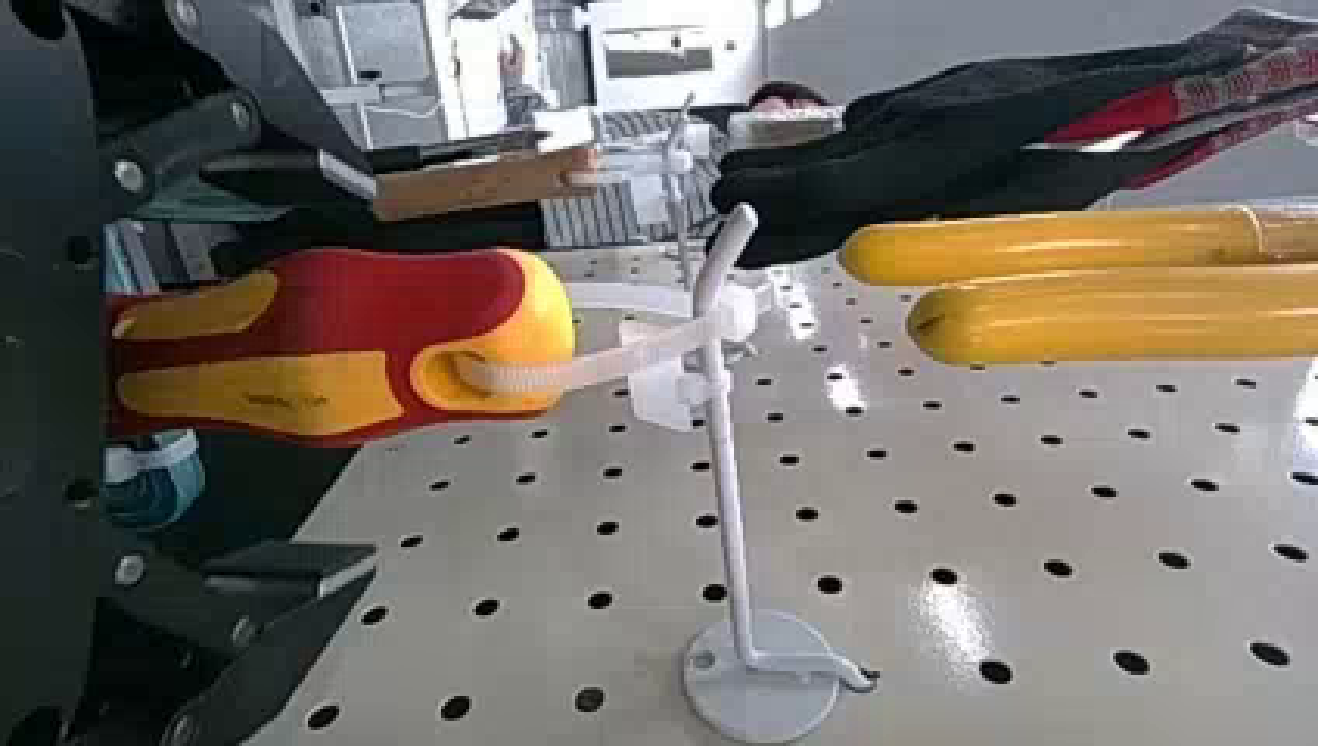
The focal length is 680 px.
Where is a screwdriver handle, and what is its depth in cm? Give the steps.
Pixel: (312, 346)
Edge pixels: (343, 250), (343, 442)
Size in pixels = 442 − 250 = 192 px
Actual size ≈ 2.9 cm
Distance = focal length × actual size ÷ size in pixels = 680 × 2.9 ÷ 192 = 10.3 cm
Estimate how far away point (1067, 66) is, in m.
0.266
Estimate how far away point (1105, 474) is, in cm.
20.3
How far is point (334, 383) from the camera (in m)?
0.095
